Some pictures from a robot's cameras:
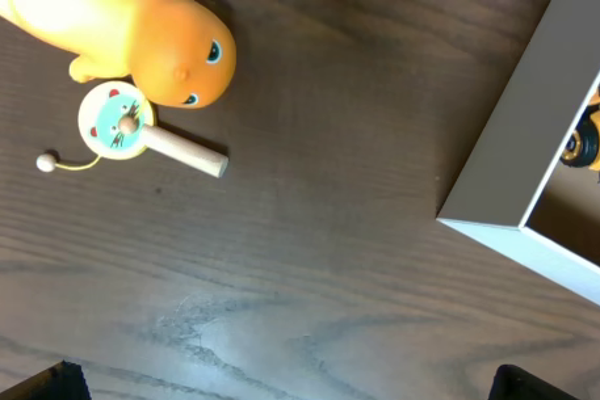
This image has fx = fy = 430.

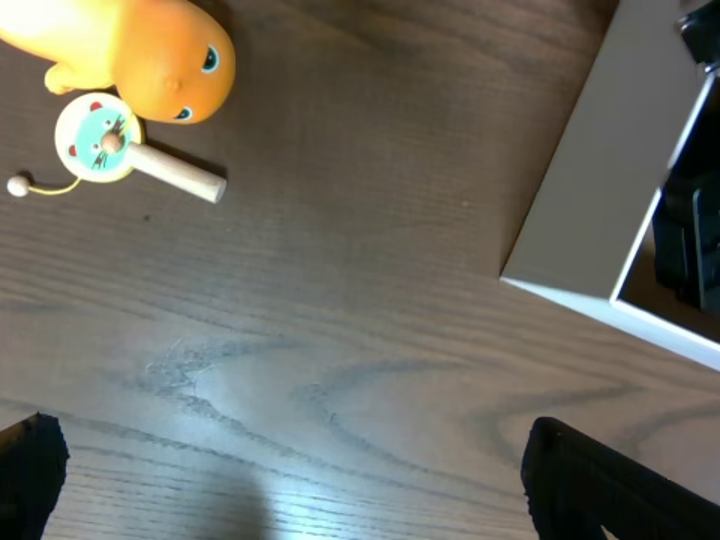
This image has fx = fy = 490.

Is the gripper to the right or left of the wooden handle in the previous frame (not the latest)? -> Right
